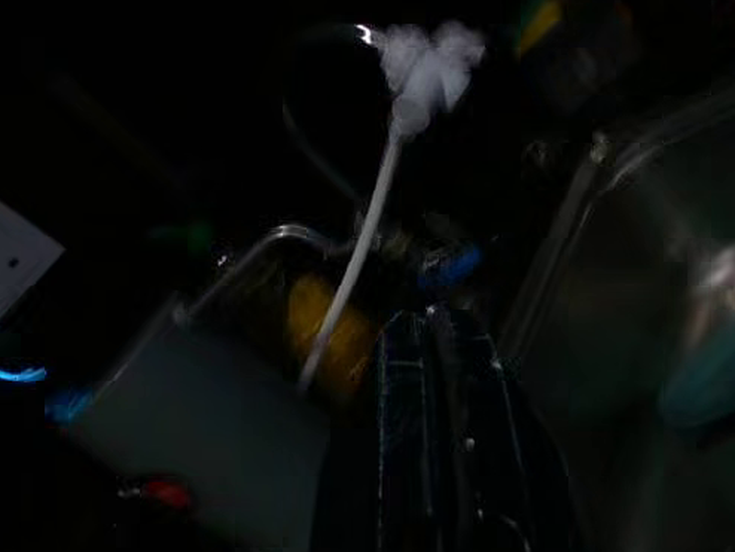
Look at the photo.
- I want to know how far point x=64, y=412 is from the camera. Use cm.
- Roughly 39.4 centimeters
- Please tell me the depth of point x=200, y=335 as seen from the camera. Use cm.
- Roughly 40.5 centimeters
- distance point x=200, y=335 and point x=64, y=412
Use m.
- Roughly 0.097 meters
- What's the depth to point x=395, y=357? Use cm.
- Roughly 8.8 centimeters
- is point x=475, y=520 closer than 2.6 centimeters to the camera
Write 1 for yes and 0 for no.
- 0
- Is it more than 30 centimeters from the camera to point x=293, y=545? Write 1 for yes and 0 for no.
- 1
